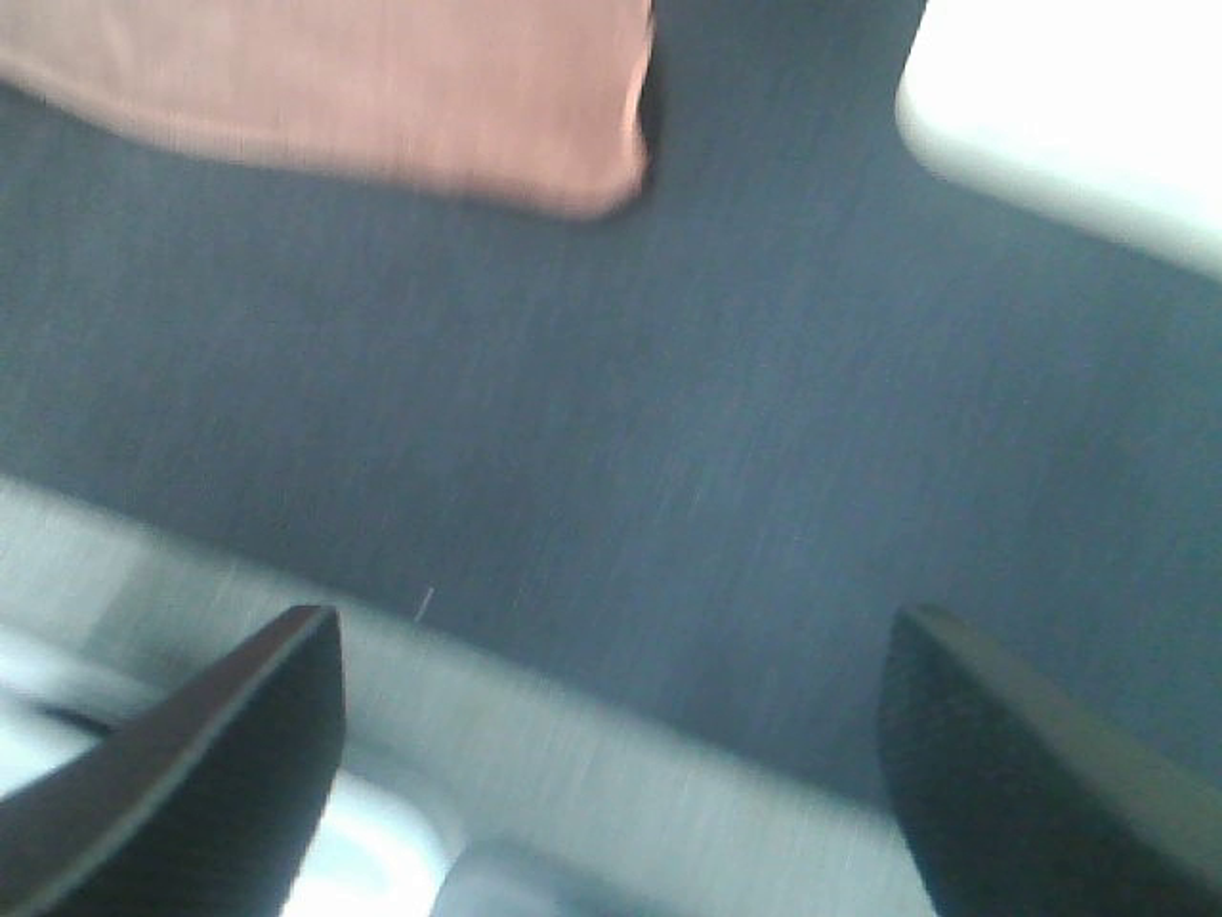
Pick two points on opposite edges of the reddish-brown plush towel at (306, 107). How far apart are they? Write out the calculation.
Actual span ~ 22.8 cm
Edges: (65, 107), (636, 107)
Apparent span = 636 - 65 = 571 px
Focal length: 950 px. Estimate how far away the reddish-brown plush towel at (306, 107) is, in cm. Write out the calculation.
Depth = focal length * actual span / apparent span = 950 * 22.8 / 571 = 37.9 cm
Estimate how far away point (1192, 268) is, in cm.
38.6
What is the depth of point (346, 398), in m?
0.36
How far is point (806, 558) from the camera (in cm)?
34.8
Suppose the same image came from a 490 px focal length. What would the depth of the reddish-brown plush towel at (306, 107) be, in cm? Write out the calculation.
Depth = focal length * actual span / apparent span = 490 * 22.8 / 571 = 19.6 cm
